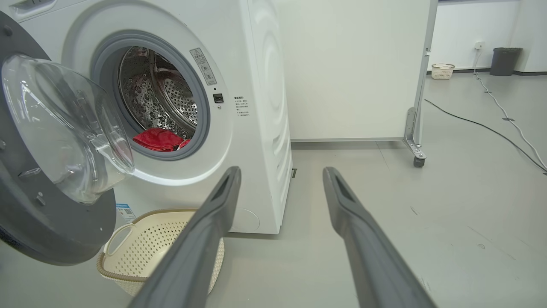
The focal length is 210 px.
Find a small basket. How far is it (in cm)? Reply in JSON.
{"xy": [126, 265], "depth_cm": 56.8}
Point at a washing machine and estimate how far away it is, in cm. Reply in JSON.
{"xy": [181, 58], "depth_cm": 44.0}
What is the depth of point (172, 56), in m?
0.43
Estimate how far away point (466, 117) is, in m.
1.34
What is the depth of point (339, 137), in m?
1.08
